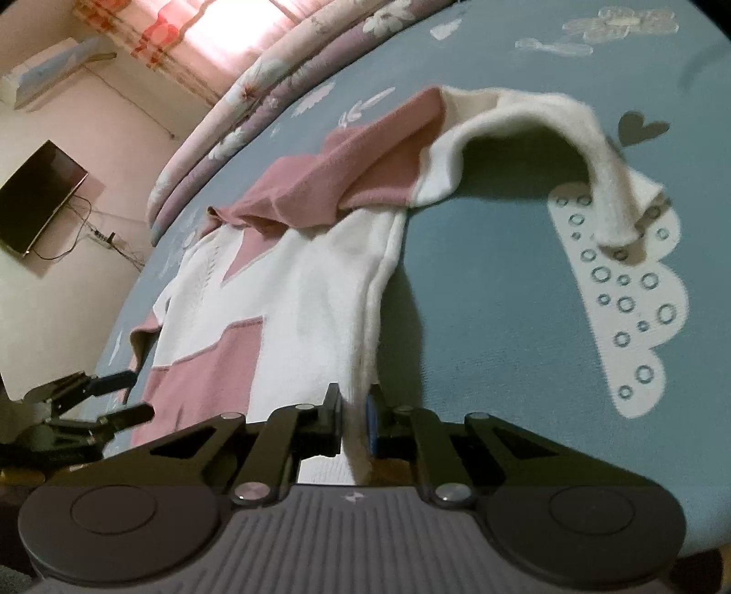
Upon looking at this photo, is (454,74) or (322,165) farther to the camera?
(454,74)

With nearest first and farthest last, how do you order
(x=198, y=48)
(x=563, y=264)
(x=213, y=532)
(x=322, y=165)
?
(x=213, y=532), (x=563, y=264), (x=322, y=165), (x=198, y=48)

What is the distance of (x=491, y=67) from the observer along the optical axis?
0.282 metres

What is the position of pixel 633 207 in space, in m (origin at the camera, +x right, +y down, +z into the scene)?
(0.128, -0.049, 0.112)

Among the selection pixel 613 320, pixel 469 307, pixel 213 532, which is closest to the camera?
pixel 213 532

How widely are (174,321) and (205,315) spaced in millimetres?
68

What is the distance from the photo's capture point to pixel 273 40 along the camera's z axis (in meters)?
1.758

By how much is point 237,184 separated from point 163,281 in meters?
0.302

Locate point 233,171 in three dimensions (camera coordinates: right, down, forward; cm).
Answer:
(-35.1, -41.2, 87.3)

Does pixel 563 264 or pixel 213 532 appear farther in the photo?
pixel 563 264

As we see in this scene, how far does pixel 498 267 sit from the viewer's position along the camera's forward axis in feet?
0.560

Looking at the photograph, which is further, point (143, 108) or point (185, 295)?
point (143, 108)

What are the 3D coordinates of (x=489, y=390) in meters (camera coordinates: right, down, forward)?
(0.061, 0.034, 0.143)

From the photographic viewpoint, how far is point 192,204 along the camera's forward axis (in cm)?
112.3

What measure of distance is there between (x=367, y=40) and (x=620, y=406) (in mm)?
996

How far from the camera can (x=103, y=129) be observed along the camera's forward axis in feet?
5.460

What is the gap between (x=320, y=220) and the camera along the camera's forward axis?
0.277 m

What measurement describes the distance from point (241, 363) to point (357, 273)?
0.461ft

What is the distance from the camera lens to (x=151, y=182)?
6.455ft

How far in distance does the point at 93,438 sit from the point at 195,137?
1.234 m

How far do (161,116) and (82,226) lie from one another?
1.223 meters

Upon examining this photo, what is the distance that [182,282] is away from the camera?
0.450 m

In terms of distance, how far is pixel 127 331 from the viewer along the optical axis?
0.838m
